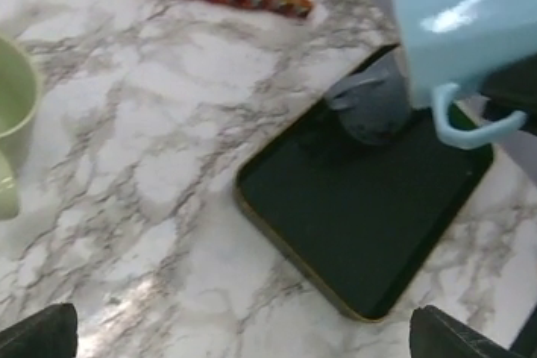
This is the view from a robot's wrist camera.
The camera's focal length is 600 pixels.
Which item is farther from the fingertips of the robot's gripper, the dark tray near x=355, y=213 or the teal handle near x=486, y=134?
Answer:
The dark tray
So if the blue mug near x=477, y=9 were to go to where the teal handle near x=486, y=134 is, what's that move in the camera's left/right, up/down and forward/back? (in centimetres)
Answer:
1.2 centimetres to the right, then 5.9 centimetres down, then 2.0 centimetres forward
